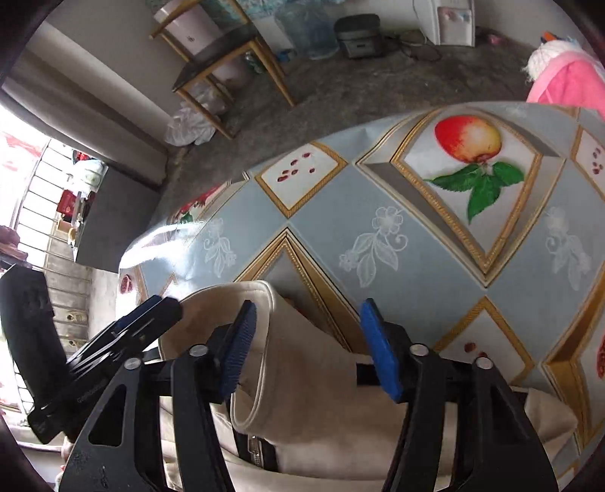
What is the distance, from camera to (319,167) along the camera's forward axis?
19.4 centimetres

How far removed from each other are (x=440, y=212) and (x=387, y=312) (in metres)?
0.081

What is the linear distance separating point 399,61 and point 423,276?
118.5 cm

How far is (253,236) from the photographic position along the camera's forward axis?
207mm

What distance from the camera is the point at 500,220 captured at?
0.413 ft

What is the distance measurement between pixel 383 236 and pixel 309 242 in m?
0.058

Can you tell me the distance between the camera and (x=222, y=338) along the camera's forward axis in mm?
84

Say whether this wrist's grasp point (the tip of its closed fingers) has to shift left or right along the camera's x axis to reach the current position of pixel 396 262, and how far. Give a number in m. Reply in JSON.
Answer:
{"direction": "right", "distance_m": 0.060}

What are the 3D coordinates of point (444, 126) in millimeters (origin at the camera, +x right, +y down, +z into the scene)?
(116, -104, 155)

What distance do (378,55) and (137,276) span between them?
1314mm

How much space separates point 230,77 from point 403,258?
147.8 cm

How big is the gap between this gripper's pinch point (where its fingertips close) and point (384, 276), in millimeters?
60

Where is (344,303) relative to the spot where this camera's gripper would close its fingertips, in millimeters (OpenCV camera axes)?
(25, 2, 32)

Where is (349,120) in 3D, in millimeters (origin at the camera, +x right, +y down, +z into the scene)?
(161, -501, 806)

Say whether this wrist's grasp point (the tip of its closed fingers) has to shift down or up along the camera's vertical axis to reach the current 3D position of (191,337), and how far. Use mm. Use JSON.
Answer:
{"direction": "down", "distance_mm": 29}

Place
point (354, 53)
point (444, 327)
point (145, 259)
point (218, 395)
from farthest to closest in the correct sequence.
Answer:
1. point (354, 53)
2. point (145, 259)
3. point (444, 327)
4. point (218, 395)

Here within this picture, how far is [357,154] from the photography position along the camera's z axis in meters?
0.182

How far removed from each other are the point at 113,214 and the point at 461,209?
1374mm

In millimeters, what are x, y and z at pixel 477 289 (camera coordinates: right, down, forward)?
(114, 28, 125)

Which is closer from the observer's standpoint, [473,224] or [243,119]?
[473,224]

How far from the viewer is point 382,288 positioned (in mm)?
153

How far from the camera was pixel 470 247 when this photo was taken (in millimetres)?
134

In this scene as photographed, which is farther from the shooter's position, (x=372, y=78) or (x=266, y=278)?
(x=372, y=78)

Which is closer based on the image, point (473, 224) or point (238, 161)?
point (473, 224)

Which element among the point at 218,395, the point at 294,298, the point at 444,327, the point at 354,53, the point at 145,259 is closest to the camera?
the point at 218,395

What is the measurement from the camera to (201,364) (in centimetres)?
6.7

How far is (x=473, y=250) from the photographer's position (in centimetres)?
13.2
